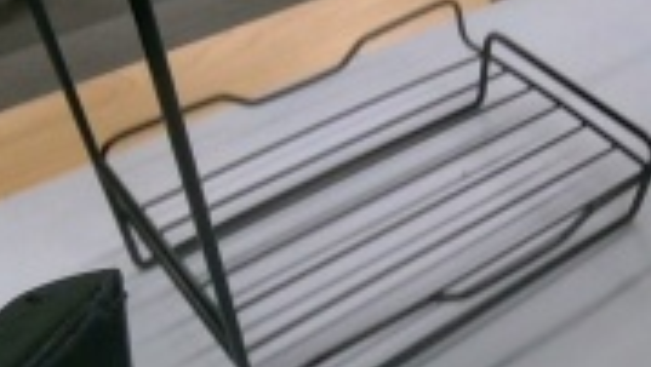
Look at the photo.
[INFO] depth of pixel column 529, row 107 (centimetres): 41.9
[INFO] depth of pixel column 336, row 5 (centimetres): 53.3
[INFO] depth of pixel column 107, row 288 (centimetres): 8.8
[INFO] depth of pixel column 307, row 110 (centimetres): 42.5
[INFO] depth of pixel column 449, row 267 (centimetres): 34.0
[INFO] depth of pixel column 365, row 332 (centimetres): 31.4
